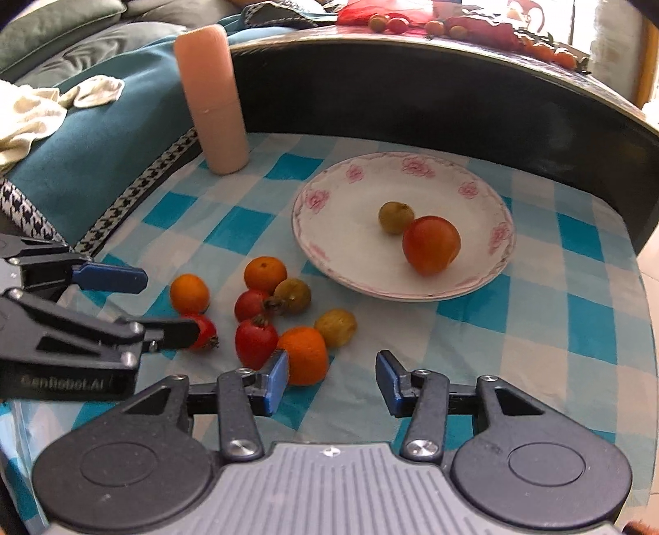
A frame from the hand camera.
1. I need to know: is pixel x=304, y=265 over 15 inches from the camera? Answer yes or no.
No.
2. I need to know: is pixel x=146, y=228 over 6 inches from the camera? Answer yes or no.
Yes.
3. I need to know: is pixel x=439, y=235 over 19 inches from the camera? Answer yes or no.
No.
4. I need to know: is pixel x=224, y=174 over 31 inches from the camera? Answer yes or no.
No.
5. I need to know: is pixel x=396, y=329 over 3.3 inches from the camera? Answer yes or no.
Yes.
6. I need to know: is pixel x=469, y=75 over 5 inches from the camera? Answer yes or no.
Yes.
